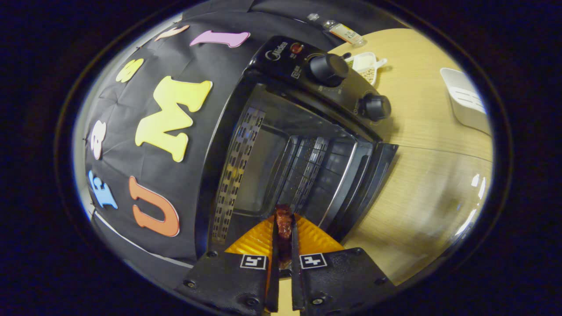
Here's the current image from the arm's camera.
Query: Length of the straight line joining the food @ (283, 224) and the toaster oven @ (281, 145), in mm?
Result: 232 millimeters or so.
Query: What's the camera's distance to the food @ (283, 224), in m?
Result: 0.11 meters from the camera.
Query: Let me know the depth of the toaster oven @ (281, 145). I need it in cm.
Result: Somewhere near 32 centimeters.
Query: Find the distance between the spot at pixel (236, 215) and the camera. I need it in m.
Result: That's 0.30 meters.
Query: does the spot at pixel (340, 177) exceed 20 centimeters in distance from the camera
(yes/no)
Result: No
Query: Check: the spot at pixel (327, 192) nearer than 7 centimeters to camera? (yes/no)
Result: No
